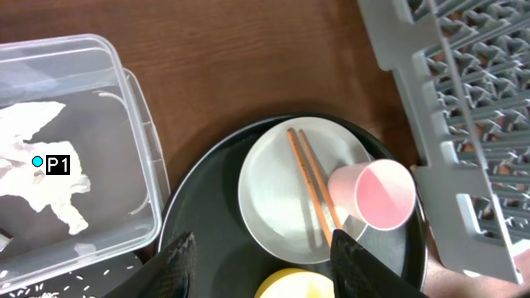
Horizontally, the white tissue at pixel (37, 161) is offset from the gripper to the left.
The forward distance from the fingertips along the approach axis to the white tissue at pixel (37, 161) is 16.2 cm.
